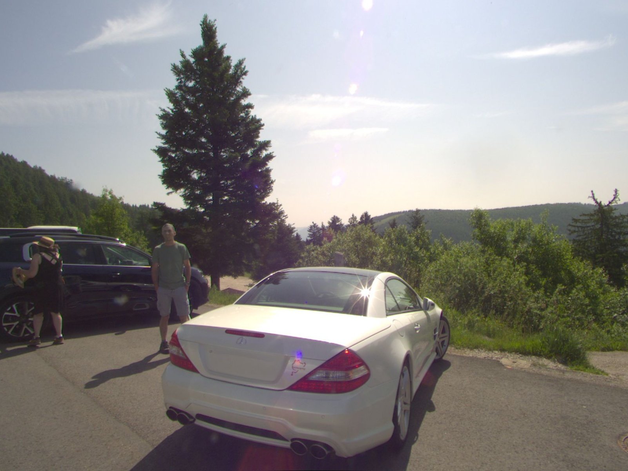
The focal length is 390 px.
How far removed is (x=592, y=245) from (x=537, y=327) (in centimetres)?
4978

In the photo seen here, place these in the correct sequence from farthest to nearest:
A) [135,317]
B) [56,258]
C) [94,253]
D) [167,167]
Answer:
[167,167], [135,317], [94,253], [56,258]

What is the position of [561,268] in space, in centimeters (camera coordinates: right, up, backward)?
(997, -129, -1547)

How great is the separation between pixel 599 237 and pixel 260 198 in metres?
51.4

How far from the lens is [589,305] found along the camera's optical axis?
14067mm

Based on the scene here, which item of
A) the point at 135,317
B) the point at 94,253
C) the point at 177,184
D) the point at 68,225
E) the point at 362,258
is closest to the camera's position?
the point at 94,253

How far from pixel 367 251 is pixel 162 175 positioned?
1171 centimetres

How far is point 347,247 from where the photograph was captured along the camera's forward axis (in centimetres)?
2237

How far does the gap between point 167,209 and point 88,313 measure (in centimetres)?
1052

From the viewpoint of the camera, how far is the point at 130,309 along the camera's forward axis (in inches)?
286

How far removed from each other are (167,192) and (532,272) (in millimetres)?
16205

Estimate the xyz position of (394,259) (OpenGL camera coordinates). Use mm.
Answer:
(4658, -1354, -22413)

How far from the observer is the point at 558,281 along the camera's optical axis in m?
14.9

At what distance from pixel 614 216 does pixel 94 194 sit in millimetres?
60375

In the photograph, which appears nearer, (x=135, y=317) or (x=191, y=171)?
(x=135, y=317)

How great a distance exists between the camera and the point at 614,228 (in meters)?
48.5

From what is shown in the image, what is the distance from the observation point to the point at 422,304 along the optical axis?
175 inches

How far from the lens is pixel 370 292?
323 cm

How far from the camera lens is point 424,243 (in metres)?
22.2

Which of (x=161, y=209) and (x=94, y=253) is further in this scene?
(x=161, y=209)

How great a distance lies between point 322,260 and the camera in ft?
78.0

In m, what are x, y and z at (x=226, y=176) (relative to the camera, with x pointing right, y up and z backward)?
(-3.79, 2.44, -16.68)
